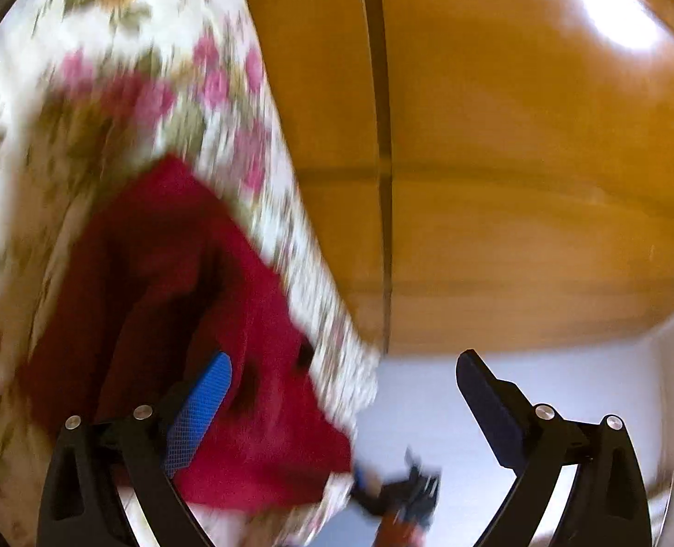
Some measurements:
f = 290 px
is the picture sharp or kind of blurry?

kind of blurry

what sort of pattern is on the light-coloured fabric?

it has a floral print with pink flowers and greenish leaves.

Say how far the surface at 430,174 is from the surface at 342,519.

128 cm

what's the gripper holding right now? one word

nothing

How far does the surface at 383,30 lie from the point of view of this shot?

25 cm

